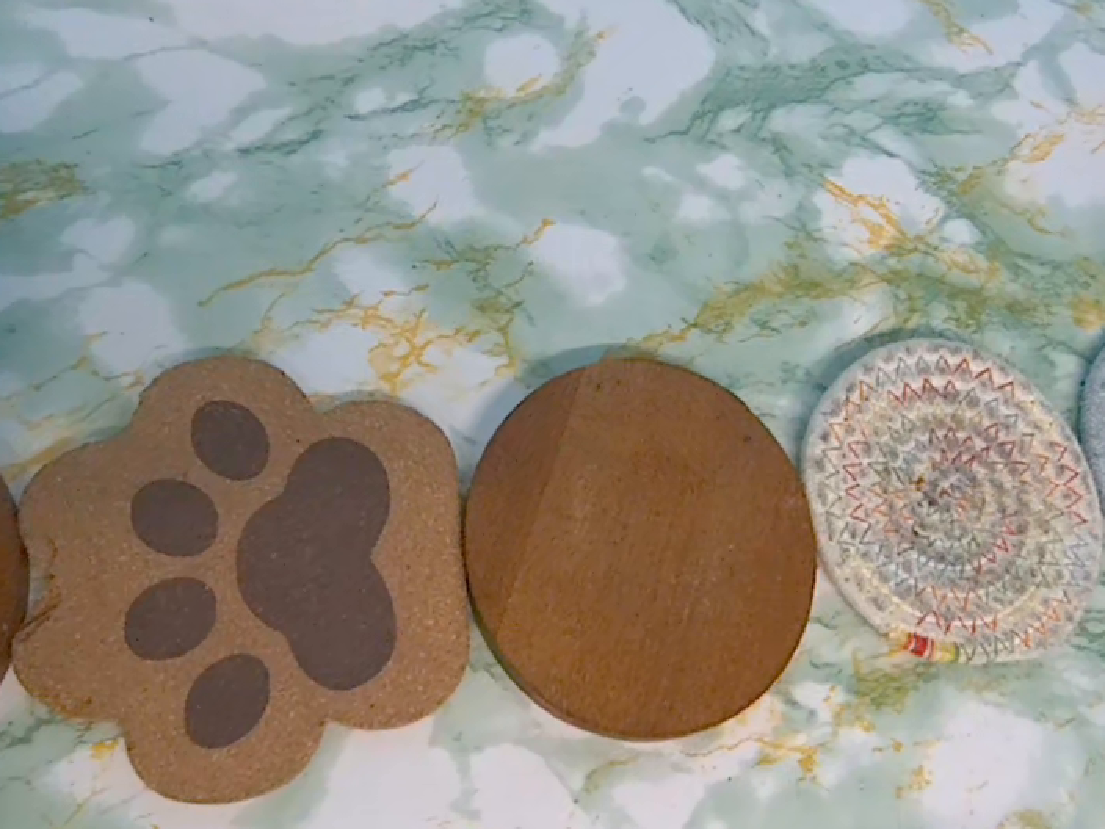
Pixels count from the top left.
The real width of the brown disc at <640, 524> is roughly 109 mm.
